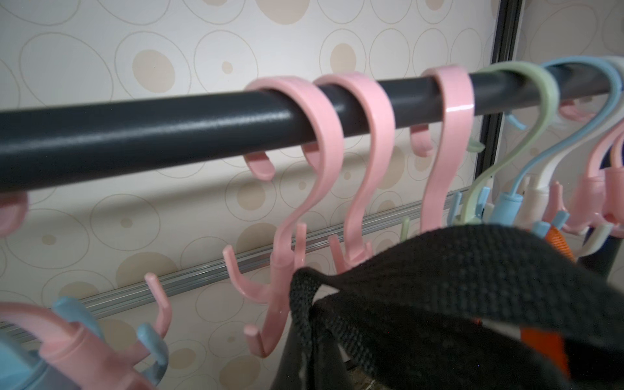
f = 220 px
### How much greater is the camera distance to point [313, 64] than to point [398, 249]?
That's about 35.9 cm.

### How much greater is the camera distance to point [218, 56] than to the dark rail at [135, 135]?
That's about 31.2 cm.

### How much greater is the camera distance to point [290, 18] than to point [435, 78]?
That's about 30.6 cm.

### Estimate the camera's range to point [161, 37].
Depth: 33.6 cm.

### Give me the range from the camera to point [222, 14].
Its depth is about 35.3 cm.

